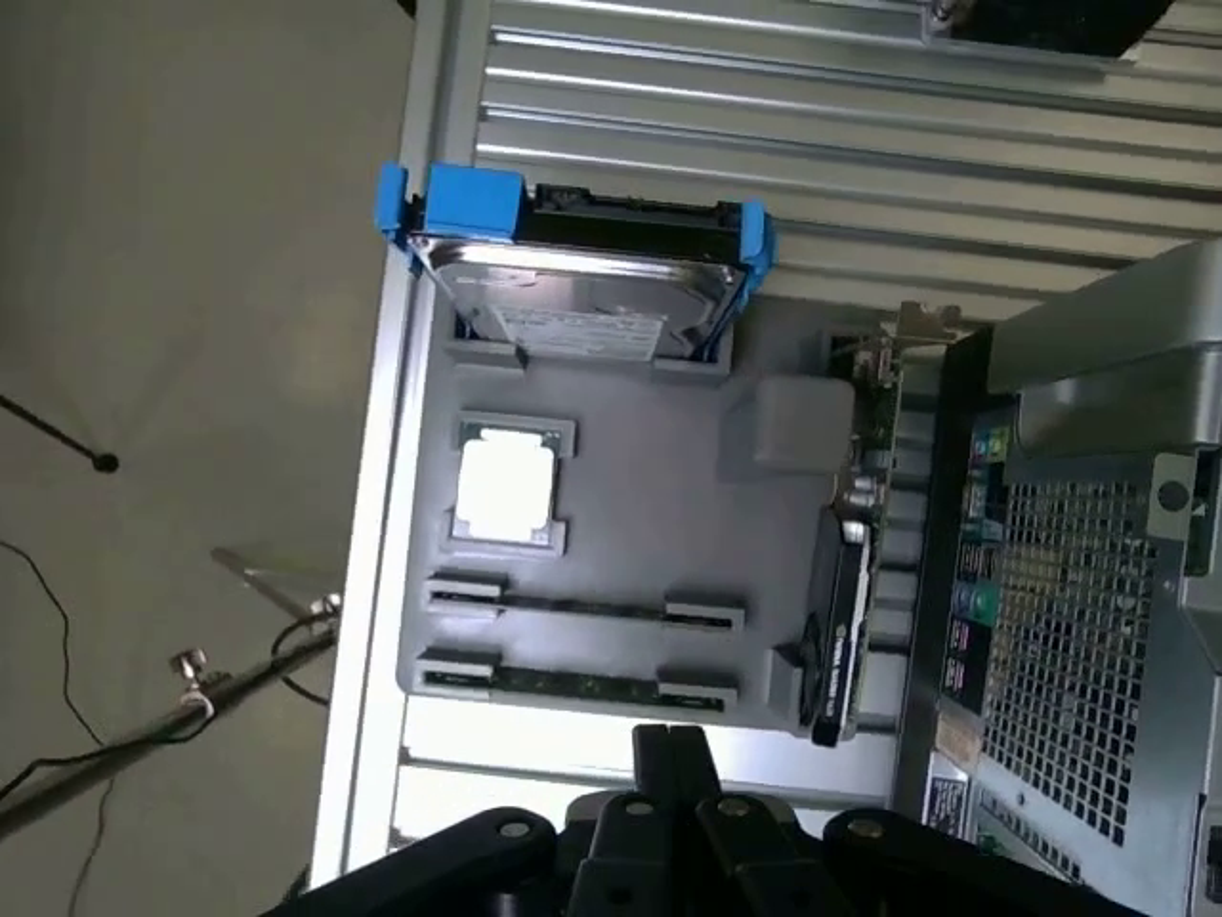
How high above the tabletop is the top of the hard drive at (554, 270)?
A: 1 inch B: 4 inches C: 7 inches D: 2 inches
C
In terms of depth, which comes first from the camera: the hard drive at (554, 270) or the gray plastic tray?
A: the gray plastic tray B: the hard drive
B
